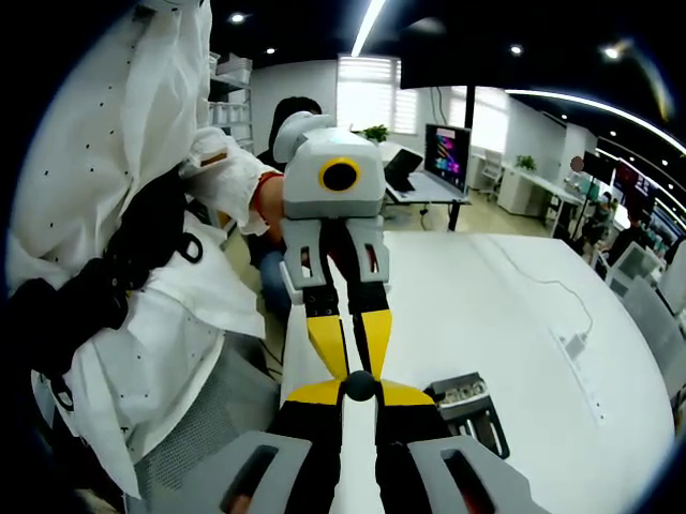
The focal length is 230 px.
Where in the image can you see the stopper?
(360, 387)

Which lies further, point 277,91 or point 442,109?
point 442,109

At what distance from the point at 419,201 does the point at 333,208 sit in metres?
0.56

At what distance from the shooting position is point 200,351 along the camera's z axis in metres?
0.19

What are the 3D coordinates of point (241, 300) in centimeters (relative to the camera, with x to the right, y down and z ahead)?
(-12.6, 3.2, 23.7)

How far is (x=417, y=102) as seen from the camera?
332.0cm

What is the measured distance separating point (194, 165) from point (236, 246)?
2.11 metres

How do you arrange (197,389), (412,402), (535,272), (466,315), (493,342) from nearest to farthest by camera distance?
(412,402)
(197,389)
(493,342)
(466,315)
(535,272)

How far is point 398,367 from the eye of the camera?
1.102ft

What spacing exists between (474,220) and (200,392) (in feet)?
10.36

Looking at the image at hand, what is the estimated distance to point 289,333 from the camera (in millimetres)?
385

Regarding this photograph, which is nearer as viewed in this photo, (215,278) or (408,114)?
(215,278)

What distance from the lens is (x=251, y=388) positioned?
0.26 metres

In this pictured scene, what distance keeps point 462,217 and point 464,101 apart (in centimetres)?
277.0

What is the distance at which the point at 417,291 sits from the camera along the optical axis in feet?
1.57

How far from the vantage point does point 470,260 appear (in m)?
0.58

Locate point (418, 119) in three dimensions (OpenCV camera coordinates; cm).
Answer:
(127.2, -294.8, 353.7)

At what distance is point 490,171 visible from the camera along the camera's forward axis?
321.7cm
